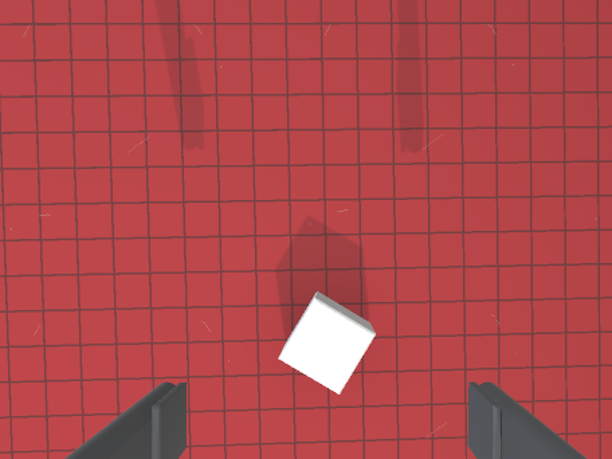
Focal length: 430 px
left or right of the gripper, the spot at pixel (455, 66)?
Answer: right
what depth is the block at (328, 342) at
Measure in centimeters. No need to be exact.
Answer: ~20cm
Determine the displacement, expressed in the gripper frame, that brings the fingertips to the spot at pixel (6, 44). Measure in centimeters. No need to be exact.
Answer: 16cm to the left; 16cm up; 9cm forward
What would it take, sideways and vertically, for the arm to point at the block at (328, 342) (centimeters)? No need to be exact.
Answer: 0cm to the left; 1cm up
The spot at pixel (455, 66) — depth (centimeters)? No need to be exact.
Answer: ~23cm
